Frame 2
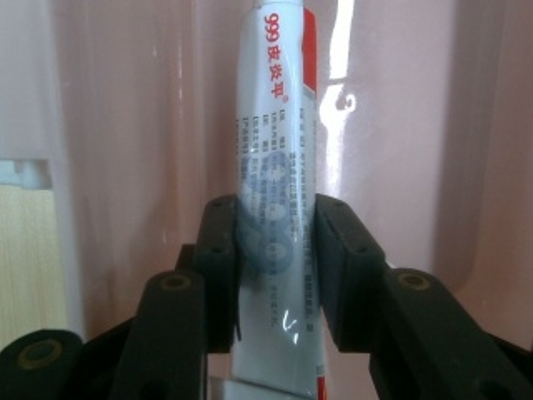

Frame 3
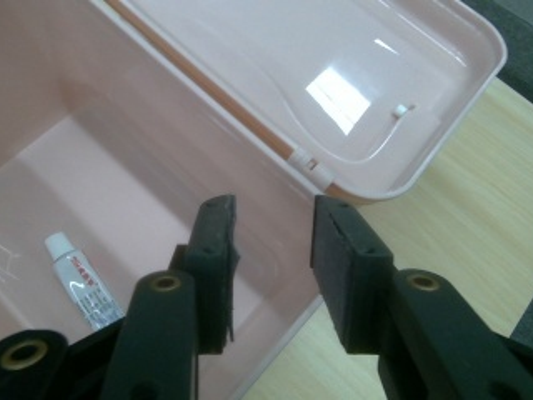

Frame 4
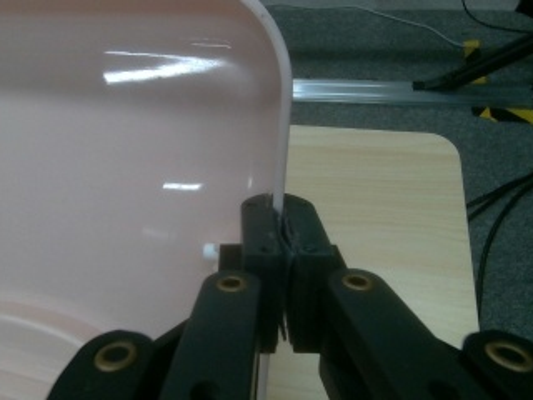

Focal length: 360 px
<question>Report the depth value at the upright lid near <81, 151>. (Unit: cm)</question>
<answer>16.7</answer>
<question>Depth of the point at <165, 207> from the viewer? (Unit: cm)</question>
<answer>16.3</answer>
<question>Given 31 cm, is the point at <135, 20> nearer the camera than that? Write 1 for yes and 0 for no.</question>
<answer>1</answer>
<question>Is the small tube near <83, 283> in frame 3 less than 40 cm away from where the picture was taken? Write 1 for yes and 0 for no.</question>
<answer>1</answer>
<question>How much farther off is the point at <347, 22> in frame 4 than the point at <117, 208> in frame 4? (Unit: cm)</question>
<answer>111.2</answer>
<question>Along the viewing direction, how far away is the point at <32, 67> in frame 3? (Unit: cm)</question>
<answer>21.6</answer>
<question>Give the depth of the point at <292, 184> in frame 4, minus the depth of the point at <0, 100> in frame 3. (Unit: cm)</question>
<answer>11.6</answer>
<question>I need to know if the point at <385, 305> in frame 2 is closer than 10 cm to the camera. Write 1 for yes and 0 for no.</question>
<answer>1</answer>
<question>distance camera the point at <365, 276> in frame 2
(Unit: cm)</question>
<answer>7.4</answer>
